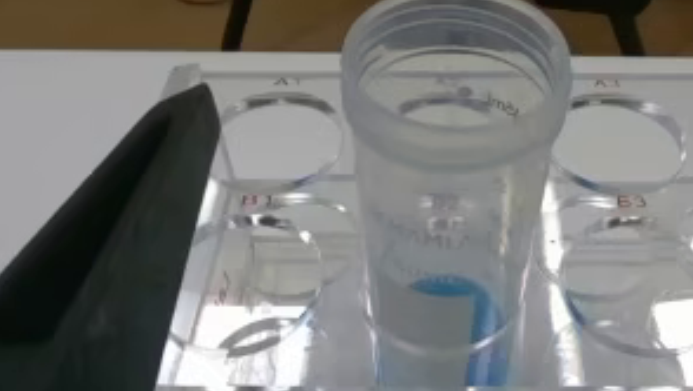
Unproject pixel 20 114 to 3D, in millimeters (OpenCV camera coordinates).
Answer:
(-113, -29, 284)

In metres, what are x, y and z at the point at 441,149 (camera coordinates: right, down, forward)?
(0.012, -0.006, 0.091)

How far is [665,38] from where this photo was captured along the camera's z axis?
1.384 meters

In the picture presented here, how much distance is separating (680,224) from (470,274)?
0.393 ft

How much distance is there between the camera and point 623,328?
0.191m

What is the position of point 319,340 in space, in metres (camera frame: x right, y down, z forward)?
(-0.006, 0.037, 0.201)

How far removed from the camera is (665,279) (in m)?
0.198

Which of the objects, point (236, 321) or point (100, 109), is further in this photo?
point (100, 109)

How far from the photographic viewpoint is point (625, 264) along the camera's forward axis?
20.1 cm

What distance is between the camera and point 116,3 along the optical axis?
1625 mm

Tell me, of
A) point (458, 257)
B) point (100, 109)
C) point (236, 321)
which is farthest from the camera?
point (100, 109)

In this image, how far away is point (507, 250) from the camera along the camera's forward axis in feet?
0.359

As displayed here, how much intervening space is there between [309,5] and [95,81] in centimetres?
131.6

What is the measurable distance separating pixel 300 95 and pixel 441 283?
0.247 feet

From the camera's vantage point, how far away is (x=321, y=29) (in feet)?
4.945

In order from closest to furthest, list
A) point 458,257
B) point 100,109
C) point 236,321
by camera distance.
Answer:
point 458,257, point 236,321, point 100,109

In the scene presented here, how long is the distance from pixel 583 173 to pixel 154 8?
1505 mm

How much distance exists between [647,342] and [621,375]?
11 mm

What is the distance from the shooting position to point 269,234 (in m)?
0.220

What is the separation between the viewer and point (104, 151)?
265 mm

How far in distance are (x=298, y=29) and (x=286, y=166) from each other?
1.317 metres
